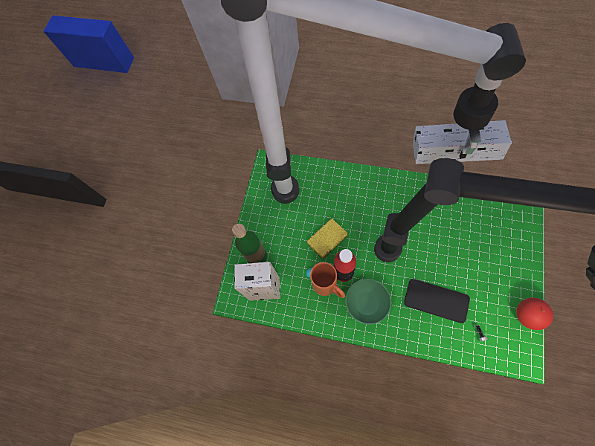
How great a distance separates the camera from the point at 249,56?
0.635 m

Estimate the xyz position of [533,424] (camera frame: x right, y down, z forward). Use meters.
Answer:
(0.924, 0.790, 1.516)

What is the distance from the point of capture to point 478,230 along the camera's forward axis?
1.085 metres

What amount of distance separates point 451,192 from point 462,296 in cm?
49.5

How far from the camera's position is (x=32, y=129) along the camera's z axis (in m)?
2.232

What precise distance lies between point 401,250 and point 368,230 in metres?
0.115

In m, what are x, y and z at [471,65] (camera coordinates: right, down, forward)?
(0.955, -0.869, 2.129)

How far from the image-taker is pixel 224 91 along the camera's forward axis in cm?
211.9

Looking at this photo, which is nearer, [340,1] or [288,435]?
[340,1]

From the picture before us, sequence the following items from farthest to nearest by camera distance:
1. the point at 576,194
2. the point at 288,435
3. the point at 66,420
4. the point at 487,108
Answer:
the point at 66,420 > the point at 288,435 > the point at 487,108 > the point at 576,194

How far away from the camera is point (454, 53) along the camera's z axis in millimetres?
649

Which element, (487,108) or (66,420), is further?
(66,420)

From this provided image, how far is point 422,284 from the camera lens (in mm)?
1038

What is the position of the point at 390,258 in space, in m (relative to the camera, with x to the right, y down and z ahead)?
(0.249, 0.095, 1.043)

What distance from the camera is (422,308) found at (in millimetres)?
1016

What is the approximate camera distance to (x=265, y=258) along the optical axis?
1.091 metres

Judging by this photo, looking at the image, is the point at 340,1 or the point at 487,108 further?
the point at 487,108

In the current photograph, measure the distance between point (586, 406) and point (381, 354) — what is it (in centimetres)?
80.6

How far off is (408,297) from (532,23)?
2.048 metres

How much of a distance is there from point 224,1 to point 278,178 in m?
0.526

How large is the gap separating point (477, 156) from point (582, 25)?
191.5 cm

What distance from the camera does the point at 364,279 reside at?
1.024m

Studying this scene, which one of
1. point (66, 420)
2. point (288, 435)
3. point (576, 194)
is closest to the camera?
point (576, 194)
